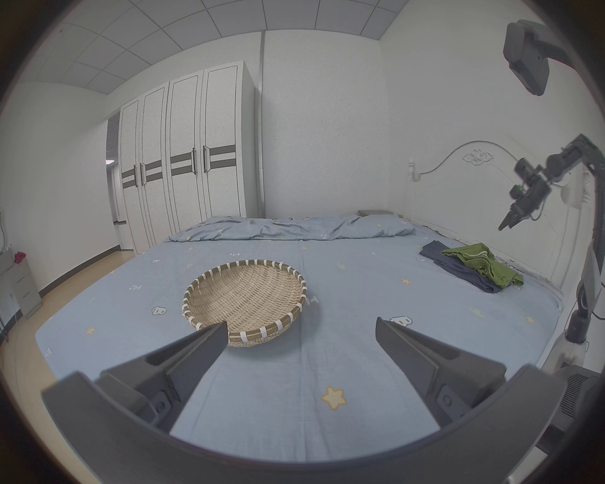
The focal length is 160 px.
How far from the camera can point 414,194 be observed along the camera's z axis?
1.289 m

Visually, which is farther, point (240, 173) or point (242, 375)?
point (240, 173)

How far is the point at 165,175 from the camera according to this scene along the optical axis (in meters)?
1.198

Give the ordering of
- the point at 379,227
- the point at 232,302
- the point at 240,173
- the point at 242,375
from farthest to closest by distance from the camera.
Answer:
1. the point at 240,173
2. the point at 379,227
3. the point at 232,302
4. the point at 242,375

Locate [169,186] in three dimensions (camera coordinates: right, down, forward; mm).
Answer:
(-1250, -530, 1232)

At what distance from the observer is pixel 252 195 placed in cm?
159.0

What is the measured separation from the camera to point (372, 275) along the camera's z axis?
0.521 m

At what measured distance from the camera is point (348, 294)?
0.432 metres

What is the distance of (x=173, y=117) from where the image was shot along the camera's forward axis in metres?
1.023

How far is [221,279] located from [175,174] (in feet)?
4.681

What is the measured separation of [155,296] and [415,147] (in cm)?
200.3

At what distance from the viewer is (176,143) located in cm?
111.8

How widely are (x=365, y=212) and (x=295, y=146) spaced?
42.28 inches

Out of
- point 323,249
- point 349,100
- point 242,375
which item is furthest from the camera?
point 349,100

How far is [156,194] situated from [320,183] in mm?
1758

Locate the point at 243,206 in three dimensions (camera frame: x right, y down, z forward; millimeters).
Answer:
(-513, -313, 1365)

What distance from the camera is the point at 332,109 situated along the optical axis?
60.80 inches

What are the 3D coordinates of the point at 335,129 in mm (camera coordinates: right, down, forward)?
(380, -1291, 1627)

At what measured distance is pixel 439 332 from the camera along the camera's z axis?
0.870 ft

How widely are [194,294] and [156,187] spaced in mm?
1611

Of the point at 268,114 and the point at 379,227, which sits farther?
the point at 268,114

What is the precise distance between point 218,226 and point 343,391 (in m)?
1.047

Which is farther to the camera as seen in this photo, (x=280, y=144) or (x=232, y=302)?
(x=280, y=144)
